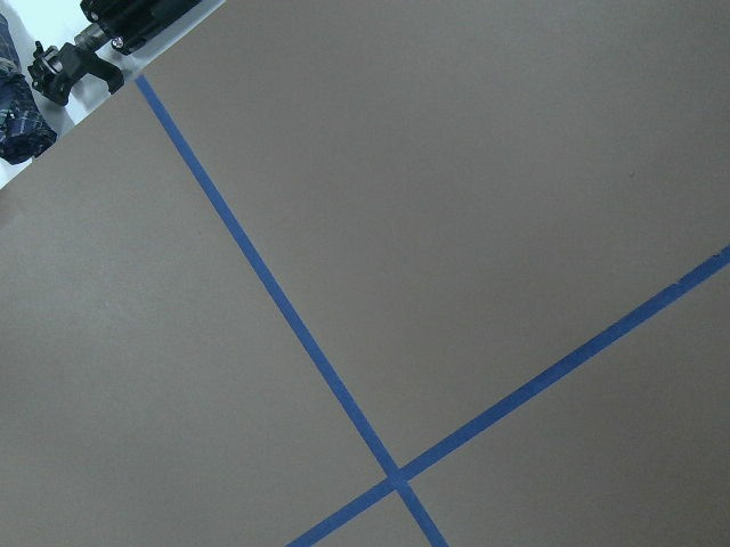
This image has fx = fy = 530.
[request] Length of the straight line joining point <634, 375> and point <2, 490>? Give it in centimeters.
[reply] 51.4 centimeters
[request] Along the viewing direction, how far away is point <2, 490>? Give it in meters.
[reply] 0.451 meters
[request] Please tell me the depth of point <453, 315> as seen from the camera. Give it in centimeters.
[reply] 38.7 centimeters
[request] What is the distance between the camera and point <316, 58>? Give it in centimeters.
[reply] 43.2 centimeters
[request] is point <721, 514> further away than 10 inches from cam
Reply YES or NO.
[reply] YES
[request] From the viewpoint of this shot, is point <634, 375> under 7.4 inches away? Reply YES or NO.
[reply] NO
